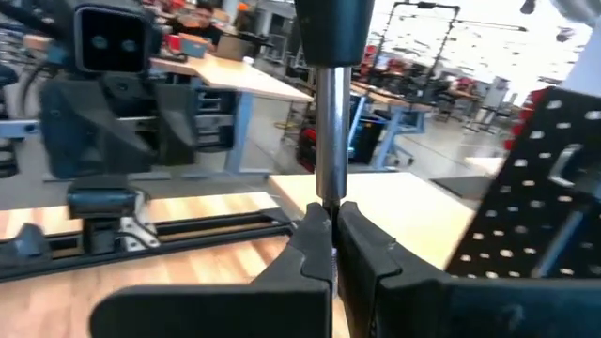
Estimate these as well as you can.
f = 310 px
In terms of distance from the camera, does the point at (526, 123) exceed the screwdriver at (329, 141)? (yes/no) yes
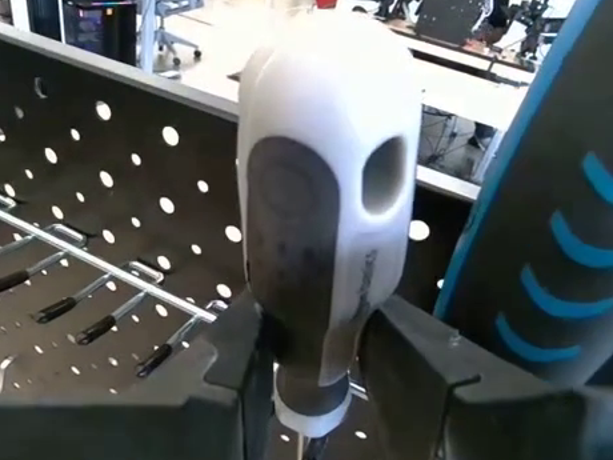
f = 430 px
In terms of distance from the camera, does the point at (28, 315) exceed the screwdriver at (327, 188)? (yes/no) yes
